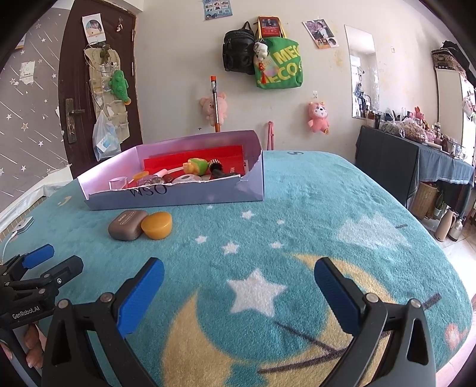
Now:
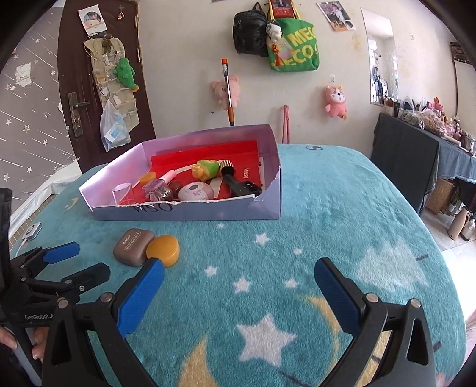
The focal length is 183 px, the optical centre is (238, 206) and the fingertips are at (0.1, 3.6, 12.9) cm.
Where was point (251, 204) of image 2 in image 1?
[237, 184]
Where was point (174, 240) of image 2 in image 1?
[168, 214]
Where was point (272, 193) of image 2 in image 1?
[256, 175]
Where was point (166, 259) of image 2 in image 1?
[159, 229]
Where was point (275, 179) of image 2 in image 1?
[257, 161]
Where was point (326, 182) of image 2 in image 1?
[305, 176]
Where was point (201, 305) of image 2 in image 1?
[192, 266]
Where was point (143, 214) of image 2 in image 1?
[138, 199]
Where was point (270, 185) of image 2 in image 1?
[253, 167]
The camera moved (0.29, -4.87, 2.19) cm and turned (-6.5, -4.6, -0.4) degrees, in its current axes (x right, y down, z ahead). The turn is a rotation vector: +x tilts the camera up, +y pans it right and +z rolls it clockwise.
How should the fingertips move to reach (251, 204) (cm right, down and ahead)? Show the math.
Match in image 1: (237, 184)
Lens distortion: small
Corrected for the turn = (237, 184) rotated by (6.5, 4.6, 0.4) degrees = (252, 162)
Disparity in y = 162 - 204 = -42 px
Pixels from centre = 162 - 206 = -44 px
Depth = (focal length · move down - pixels from centre · move ahead) / disparity = (183 · (-4.87) - (-44) · 2.19) / (-42) = (-891.21 - (-96.36)) / (-42) = -794.85 / (-42) = 18.9 cm
Right of the camera = (x - centre x) · depth / focal length = (251 - 238) · 18.9 / 183 = 1.3 cm
Down from the camera = (y - centre y) · depth / focal length = (204 - 206) · 18.9 / 183 = -0.2 cm
Offset = (right, down, depth) - fingertips = (1.3, -0.2, 18.9) - (0.1, 3.6, 12.9) = (1.2, -3.8, 6.0) cm
Is that point where the fingertips would close? no
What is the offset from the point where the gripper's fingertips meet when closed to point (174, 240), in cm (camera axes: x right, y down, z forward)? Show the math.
Match in image 1: (168, 214)
Lens distortion: small
Corrected for the turn = (168, 214) rotated by (6.5, 4.6, 0.4) degrees = (184, 193)
Disparity in y = 193 - 240 = -47 px
Pixels from centre = 193 - 206 = -13 px
Depth = (focal length · move down - pixels from centre · move ahead) / disparity = (183 · (-4.87) - (-13) · 2.19) / (-47) = (-891.21 - (-28.47)) / (-47) = -862.74 / (-47) = 18.4 cm
Right of the camera ≈ -6.8 cm
Down from the camera ≈ 3.5 cm
Offset = (right, down, depth) - fingertips = (-6.8, 3.5, 18.4) - (0.1, 3.6, 12.9) = (-6.9, -0.1, 5.5) cm
Is that point where the fingertips would close? no
